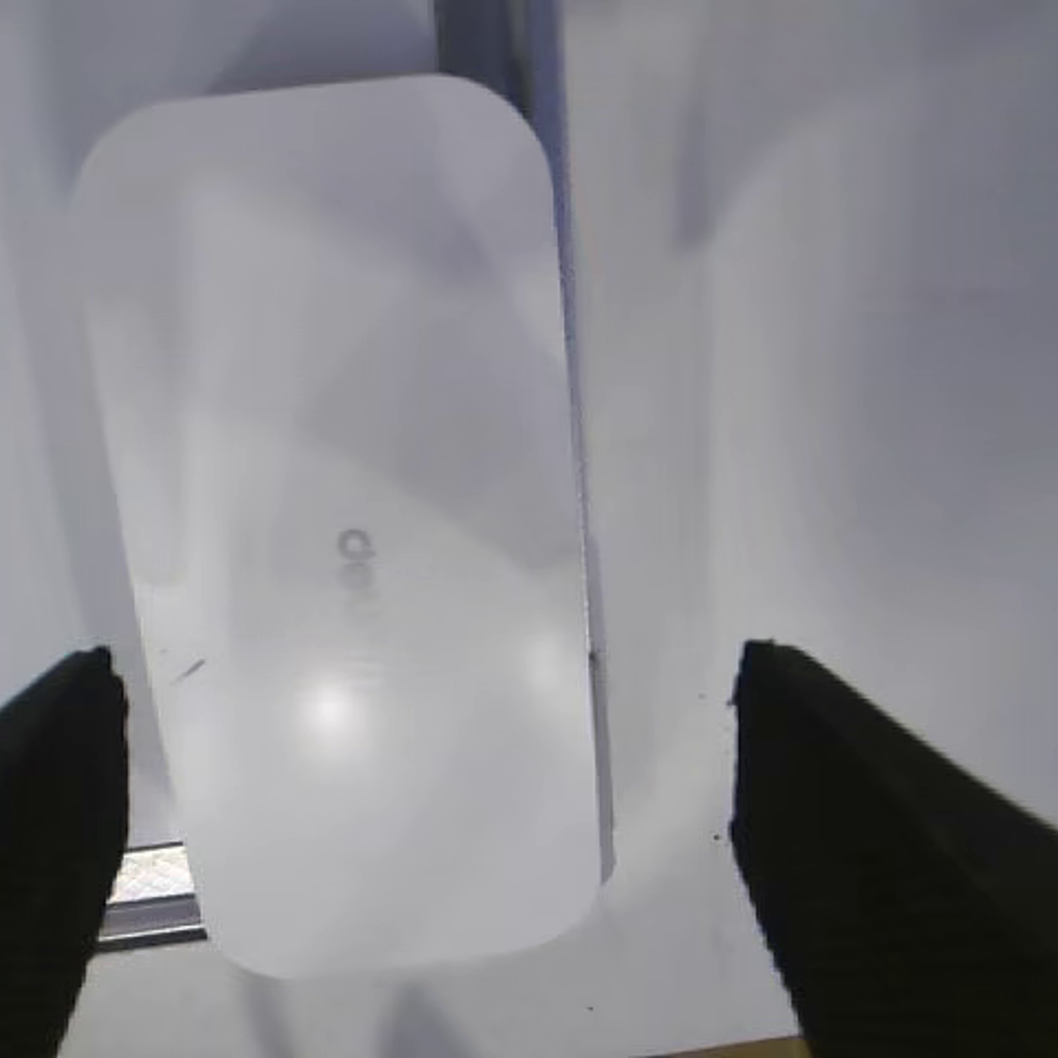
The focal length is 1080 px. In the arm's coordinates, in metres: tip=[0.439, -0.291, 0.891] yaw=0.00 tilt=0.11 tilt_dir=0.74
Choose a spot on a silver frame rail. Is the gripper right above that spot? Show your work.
Silver frame rail: pixel (490, 40)
Where the gripper would land: (404, 587)
Gap right in the picture ≈ 0.017 m
Gap up in the picture ≈ 0.073 m
Picture right, in the arm's axes = (cos(yaw), sin(yaw)) = (cos(0.00), sin(0.00)) = (1.000, 0.000)
Picture up, in the arm's axes = (-sin(yaw), cos(yaw)) = (0.000, 1.000)
Move = gap right · picture right + gap up · picture up = 0.017 · (1.000, 0.000) + 0.073 · (0.000, 1.000) = (0.017, 0.073) m
New position = tip + move = (0.439, -0.291) + (0.017, 0.073) = (0.456, -0.218) m
Distance to move = √(0.017² + 0.073²) = 0.075 m
Lined up (within 0.02 m)? 0.075 ≥ 0.02, so no
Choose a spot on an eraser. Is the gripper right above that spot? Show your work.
Eraser: pixel (344, 516)
Where the gripper would land: (404, 587)
Gap right in the picture ≈ -0.008 m
Gap up in the picture ≈ 0.010 m
Picture right, in the arm's axes = (cos(yaw), sin(yaw)) = (cos(0.00), sin(0.00)) = (1.000, 0.000)
Picture up, in the arm's axes = (-sin(yaw), cos(yaw)) = (0.000, 1.000)
Move = gap right · picture right + gap up · picture up = -0.008 · (1.000, 0.000) + 0.010 · (0.000, 1.000) = (-0.008, 0.010) m
New position = tip + move = (0.439, -0.291) + (-0.008, 0.010) = (0.431, -0.281) m
Distance to move = √((-0.008)² + 0.010²) = 0.013 m
Lined up (within 0.02 m)? 0.013 < 0.02, so yes
